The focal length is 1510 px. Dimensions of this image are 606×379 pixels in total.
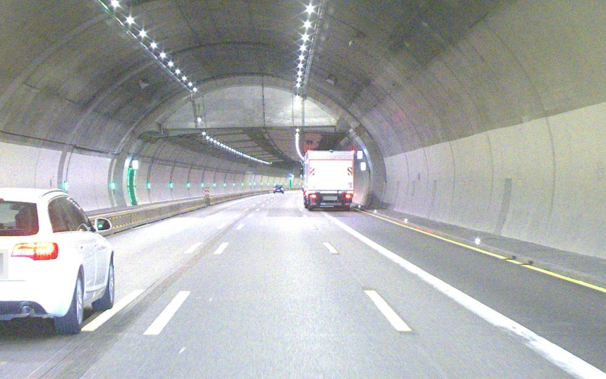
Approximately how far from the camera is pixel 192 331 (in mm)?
15327

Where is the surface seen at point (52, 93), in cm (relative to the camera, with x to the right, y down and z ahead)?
(-950, -362, 5717)

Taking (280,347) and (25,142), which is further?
(25,142)

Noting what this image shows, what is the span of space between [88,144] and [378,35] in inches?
993

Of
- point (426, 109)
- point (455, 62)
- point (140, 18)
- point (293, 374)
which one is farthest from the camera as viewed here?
point (426, 109)

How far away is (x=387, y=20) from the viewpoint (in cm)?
4841

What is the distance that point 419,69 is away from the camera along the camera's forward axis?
2113 inches

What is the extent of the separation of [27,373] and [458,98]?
129 ft

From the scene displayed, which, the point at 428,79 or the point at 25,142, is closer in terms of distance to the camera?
the point at 428,79

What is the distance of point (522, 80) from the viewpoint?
1487 inches

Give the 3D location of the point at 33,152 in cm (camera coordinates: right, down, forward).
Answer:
(-1074, -148, 6001)

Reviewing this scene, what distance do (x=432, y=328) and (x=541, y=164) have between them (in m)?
23.5

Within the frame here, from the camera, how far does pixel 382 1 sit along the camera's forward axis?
44.9m

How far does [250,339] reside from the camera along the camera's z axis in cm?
1463

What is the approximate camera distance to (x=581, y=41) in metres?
29.4

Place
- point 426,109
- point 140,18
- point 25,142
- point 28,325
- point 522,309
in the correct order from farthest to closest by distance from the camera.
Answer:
point 426,109, point 25,142, point 140,18, point 522,309, point 28,325

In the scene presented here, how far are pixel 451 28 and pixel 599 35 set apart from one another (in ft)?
44.3

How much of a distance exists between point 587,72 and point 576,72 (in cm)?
99

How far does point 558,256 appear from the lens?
2993 centimetres

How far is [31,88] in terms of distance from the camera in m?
52.7

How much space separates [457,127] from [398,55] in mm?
3415

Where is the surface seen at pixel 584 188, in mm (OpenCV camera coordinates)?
(6158, -30, 33012)

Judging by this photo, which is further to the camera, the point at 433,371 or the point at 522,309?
the point at 522,309
